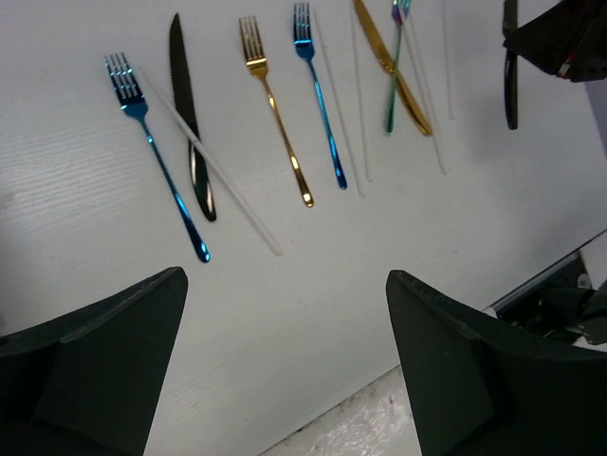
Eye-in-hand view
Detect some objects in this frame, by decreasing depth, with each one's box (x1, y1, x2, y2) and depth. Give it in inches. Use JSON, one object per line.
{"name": "white chopstick", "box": [401, 10, 451, 175], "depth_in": 19.1}
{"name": "blue fork", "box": [293, 2, 347, 189], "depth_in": 16.7}
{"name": "gold fork", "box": [239, 16, 314, 207], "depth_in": 15.9}
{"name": "blue fork", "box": [104, 52, 211, 263], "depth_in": 14.0}

